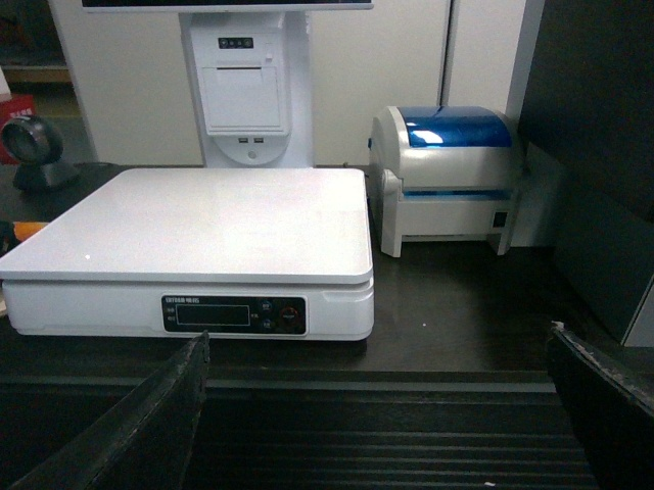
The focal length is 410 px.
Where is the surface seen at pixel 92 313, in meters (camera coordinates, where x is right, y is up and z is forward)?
(-0.225, -0.056, 0.382)

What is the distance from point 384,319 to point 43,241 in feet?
1.186

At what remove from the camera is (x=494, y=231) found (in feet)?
1.766

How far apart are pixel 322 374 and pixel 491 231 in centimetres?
30.2

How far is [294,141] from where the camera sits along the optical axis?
2.162ft

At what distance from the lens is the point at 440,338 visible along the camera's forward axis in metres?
0.419

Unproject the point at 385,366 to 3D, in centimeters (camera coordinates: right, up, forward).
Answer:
(4.8, -10.6, 38.5)

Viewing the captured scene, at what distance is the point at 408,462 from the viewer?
1.455 ft

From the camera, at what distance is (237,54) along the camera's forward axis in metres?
0.566

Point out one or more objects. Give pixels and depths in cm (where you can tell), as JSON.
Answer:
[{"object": "round dark scanner", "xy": [32, 154], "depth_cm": 75.2}, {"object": "blue lid", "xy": [462, 130], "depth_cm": 50.1}, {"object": "white receipt-printer post", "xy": [245, 92], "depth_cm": 59.0}, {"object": "scale", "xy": [204, 219]}]

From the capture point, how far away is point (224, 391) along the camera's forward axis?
15.51 inches

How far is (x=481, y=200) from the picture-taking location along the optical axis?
0.514 m

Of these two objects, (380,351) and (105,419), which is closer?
(105,419)

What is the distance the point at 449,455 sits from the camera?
0.438 metres

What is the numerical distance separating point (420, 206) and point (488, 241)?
127 millimetres

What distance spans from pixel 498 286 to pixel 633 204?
214mm

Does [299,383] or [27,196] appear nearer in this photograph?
[299,383]

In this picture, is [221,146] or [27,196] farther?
[27,196]
